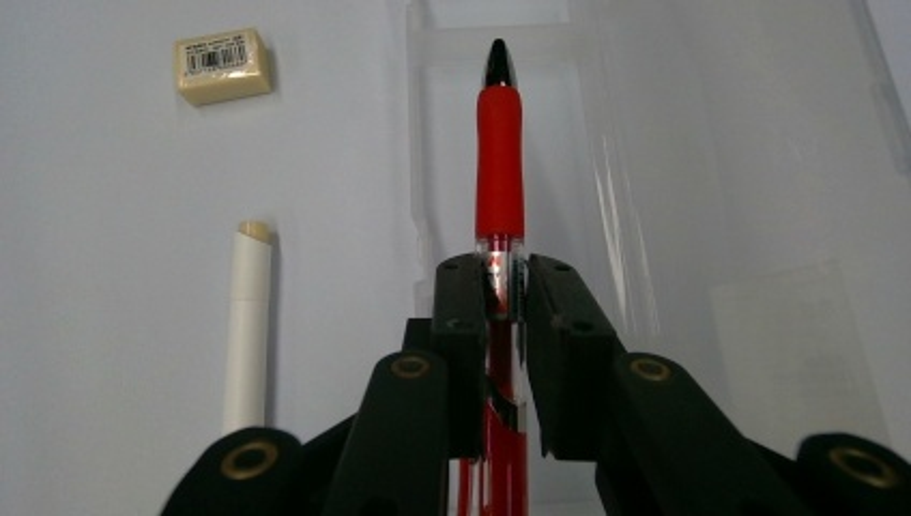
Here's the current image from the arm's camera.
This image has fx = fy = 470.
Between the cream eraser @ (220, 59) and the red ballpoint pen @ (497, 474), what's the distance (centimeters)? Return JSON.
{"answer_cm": 17.8}
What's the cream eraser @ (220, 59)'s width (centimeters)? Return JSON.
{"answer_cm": 2.4}
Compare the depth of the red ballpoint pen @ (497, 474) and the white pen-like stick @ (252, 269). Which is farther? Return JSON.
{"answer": "white pen-like stick"}
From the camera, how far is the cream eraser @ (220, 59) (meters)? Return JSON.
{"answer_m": 0.179}
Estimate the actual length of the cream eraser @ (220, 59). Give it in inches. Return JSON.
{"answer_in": 1.4}
